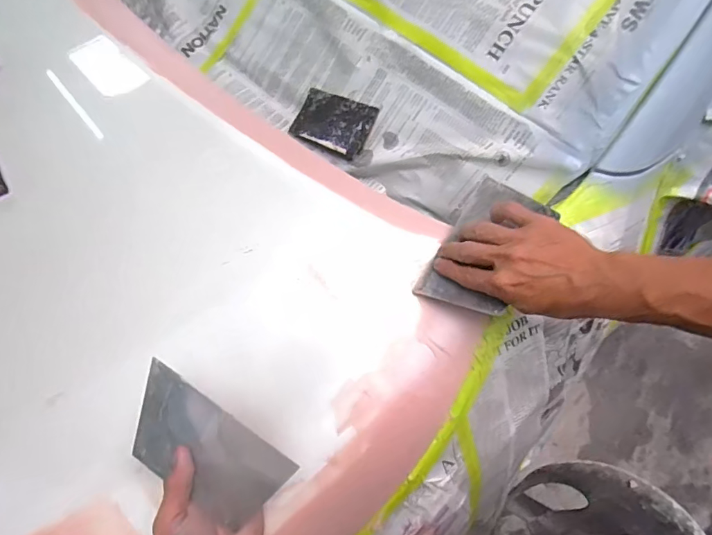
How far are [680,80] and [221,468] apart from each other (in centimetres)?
58.5

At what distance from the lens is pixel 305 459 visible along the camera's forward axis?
43.7 centimetres

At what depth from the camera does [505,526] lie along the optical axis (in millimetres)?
1108

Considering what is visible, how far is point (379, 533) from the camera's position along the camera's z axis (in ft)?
1.556

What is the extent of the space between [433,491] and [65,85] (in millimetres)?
700

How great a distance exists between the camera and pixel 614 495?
2.969ft

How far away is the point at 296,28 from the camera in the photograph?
63.7cm

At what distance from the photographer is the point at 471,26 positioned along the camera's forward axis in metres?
0.530

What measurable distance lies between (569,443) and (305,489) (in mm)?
1493

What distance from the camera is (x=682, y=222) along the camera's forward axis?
0.593 m

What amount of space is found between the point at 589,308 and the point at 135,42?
669mm

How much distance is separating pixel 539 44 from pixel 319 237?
1.069 feet

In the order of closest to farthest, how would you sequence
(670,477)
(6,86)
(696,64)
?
1. (696,64)
2. (6,86)
3. (670,477)

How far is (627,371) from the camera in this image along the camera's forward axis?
64.49 inches

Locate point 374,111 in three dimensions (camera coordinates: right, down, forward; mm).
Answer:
(24, -203, 587)

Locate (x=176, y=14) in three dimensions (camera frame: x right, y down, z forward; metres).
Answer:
(-0.287, -0.403, 0.719)

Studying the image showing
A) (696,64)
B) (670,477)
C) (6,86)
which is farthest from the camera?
(670,477)

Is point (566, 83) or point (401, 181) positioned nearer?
point (566, 83)

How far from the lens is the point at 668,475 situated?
151.7 centimetres

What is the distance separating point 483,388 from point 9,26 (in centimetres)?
83.8

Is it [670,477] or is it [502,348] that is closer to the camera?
[502,348]

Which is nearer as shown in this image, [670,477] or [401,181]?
[401,181]

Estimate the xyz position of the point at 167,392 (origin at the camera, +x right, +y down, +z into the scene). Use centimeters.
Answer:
(-15.7, 10.4, 37.5)
